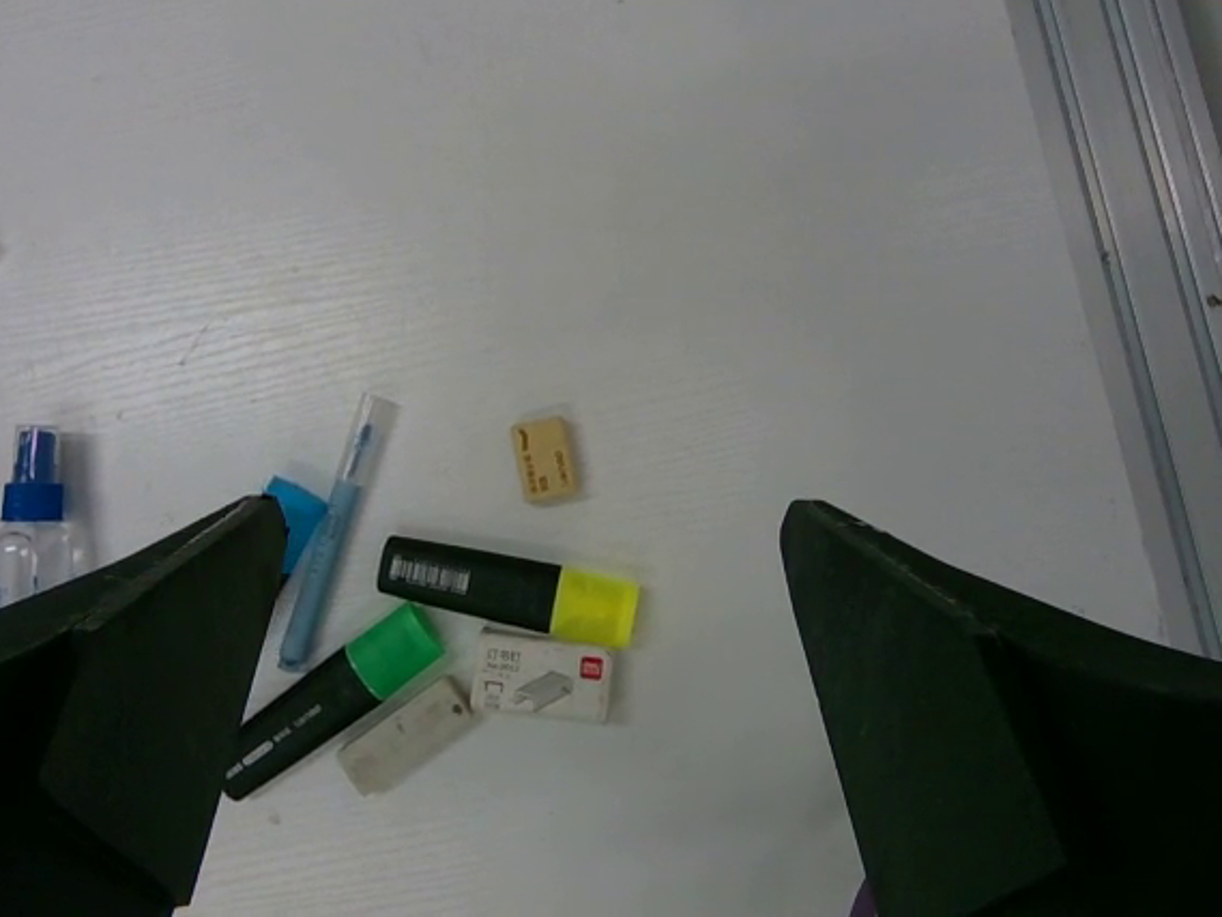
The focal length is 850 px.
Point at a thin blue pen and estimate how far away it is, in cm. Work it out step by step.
Location: (374, 417)
Edges: (284, 669), (380, 398)
Apparent span = sqrt((380 - 284)**2 + (669 - 398)**2) = 288 px
Real span ~ 11.7 cm
Distance from the camera = focal length * real span / apparent span = 850 * 11.7 / 288 = 34.5 cm
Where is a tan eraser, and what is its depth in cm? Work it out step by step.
Location: (542, 443)
Edges: (537, 419), (554, 501)
Apparent span = sqrt((554 - 537)**2 + (501 - 419)**2) = 84 px
Real span ~ 3.4 cm
Distance from the camera = focal length * real span / apparent span = 850 * 3.4 / 84 = 34.4 cm
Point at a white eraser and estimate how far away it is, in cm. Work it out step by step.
Location: (527, 675)
Edges: (477, 669), (609, 686)
Apparent span = sqrt((609 - 477)**2 + (686 - 669)**2) = 133 px
Real span ~ 5.2 cm
Distance from the camera = focal length * real span / apparent span = 850 * 5.2 / 133 = 33.2 cm
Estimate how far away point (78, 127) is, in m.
0.38
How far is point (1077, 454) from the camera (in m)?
0.35
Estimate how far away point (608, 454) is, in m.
0.35
